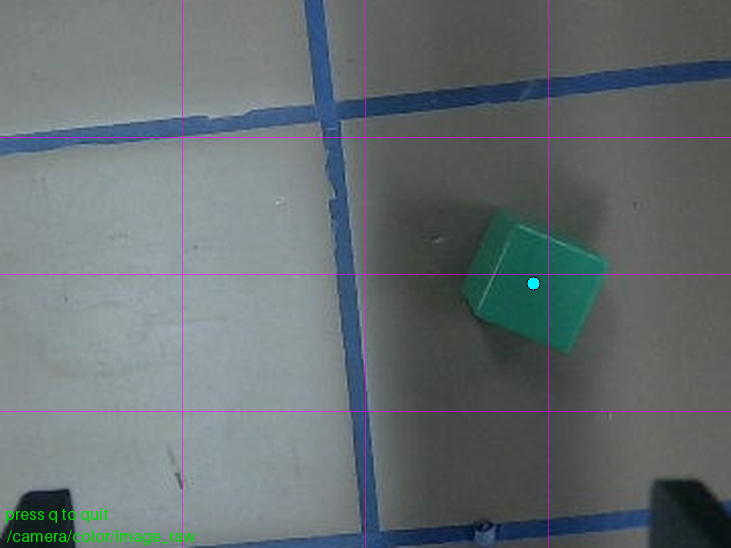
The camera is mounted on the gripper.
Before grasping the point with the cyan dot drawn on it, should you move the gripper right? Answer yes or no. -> yes
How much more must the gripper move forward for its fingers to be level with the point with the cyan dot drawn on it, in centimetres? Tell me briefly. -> Still 28.7 cm.
